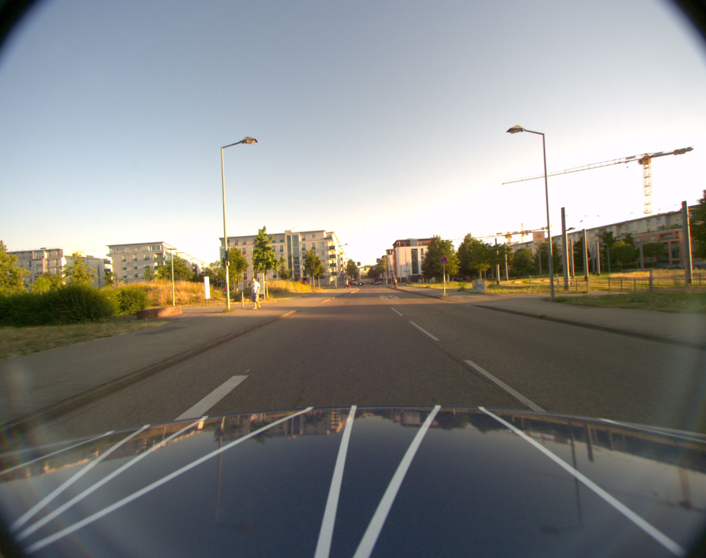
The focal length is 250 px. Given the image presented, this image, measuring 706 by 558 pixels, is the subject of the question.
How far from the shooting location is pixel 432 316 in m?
10.9

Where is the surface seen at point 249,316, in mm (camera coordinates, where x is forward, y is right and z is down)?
(11313, -4798, 1594)

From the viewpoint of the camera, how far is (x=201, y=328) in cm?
867

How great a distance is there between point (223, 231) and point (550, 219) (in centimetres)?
1599

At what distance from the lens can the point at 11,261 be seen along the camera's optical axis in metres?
22.6

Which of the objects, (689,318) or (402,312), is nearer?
(689,318)

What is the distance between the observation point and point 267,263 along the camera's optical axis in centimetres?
1984

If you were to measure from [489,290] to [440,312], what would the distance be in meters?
9.93

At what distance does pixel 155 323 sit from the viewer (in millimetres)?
10100

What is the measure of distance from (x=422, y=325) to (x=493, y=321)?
2.86 meters

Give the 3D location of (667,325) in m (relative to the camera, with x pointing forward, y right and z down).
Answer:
(6.94, 8.76, 1.21)

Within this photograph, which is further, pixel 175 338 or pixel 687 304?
pixel 687 304

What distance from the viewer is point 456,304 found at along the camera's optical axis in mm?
15367

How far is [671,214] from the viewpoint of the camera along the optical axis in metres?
74.4

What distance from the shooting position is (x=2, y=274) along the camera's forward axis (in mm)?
22113

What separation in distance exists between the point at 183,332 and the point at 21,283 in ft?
97.1

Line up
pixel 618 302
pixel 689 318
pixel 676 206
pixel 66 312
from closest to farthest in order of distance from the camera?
1. pixel 689 318
2. pixel 66 312
3. pixel 618 302
4. pixel 676 206

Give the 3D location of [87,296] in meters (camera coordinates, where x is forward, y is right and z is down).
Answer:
(10.55, -11.37, 0.60)

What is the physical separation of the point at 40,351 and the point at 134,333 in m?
2.03

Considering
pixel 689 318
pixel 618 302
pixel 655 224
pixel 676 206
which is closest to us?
pixel 689 318

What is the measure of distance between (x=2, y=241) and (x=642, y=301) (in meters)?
45.8

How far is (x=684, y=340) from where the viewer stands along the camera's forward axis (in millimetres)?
5576

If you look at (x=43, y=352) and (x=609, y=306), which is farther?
(x=609, y=306)
